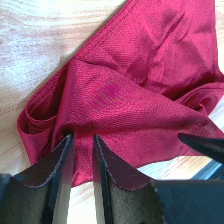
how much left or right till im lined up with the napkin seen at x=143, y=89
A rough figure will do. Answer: Right: 5 centimetres
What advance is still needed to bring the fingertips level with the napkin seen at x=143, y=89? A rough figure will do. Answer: 5 centimetres
